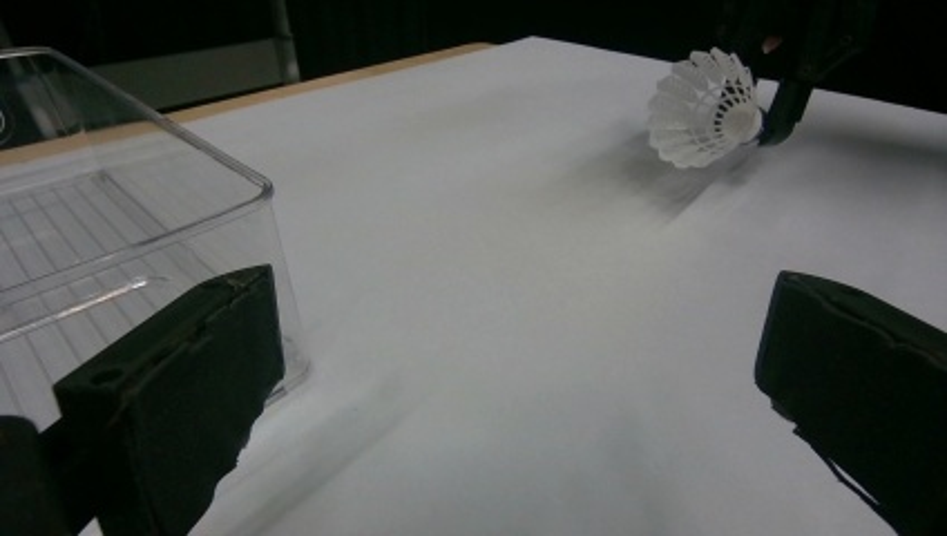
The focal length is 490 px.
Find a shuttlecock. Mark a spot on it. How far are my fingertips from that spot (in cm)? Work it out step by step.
Where the fingertips would meet: pixel (515, 300), depth ~ 11.4 cm
Shuttlecock: pixel (706, 108), depth ~ 28.1 cm
Ahead = object depth - fingertip depth = 28.1 - 11.4 = 16.7 cm
Right of the fingertips ~ 12.6 cm
Down from the fingertips ~ -10.1 cm
Total distance = sqrt(ahead**2 + right**2 + down**2) = sqrt(16.7**2 + 12.6**2 + (-10.1)**2) = 23.2 cm
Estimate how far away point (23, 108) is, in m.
0.293
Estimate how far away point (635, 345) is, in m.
0.206
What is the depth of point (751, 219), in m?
0.291
